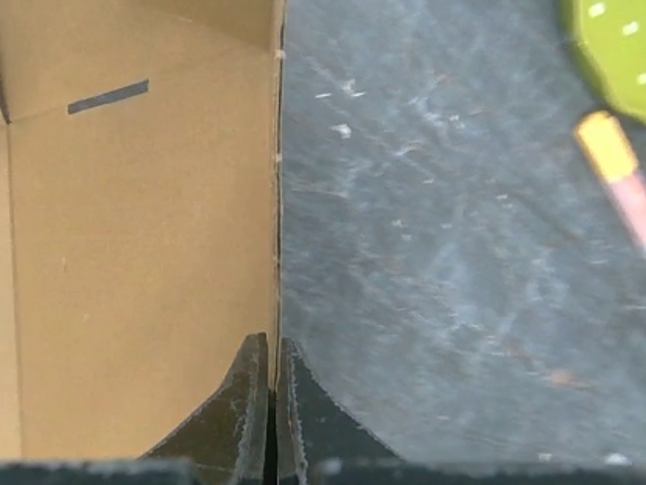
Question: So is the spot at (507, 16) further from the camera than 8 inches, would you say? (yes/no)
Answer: yes

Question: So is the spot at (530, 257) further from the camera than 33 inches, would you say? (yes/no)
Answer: no

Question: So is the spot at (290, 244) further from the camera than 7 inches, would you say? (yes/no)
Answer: yes

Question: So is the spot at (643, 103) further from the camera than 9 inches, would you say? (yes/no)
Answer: yes

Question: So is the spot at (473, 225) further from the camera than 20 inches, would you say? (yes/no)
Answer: no

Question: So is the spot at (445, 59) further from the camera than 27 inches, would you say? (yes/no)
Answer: no

